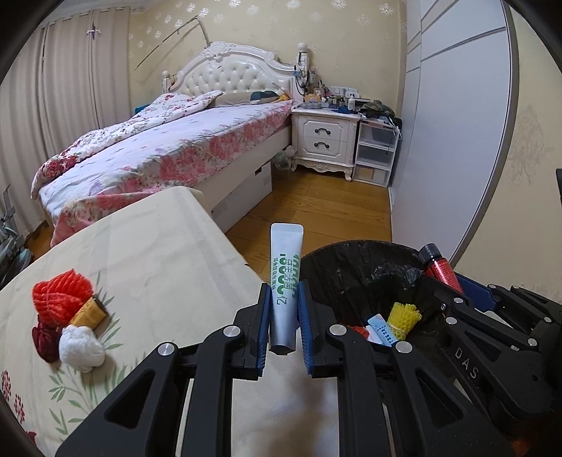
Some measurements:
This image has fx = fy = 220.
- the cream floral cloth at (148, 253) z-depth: 0.22 m
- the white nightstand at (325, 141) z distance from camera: 1.58 m
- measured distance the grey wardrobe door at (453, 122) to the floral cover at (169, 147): 0.97 m
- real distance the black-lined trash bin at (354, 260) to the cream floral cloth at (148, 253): 0.29 m
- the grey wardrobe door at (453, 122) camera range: 0.44 m
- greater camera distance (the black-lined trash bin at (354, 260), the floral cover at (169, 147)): The floral cover
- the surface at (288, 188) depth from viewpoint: 1.61 m
